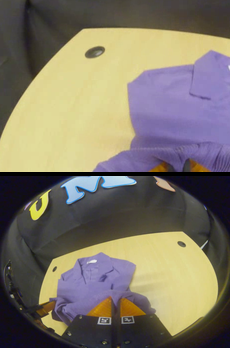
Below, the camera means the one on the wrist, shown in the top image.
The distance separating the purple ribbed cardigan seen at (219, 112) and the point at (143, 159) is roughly 169 millimeters.
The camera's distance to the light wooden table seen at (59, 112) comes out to 332 millimeters.
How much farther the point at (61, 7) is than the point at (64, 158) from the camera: 356 millimeters.
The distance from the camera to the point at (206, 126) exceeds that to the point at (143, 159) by 65 millimeters.
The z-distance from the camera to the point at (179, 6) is 394 millimeters.
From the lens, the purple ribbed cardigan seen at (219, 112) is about 219 millimeters away.
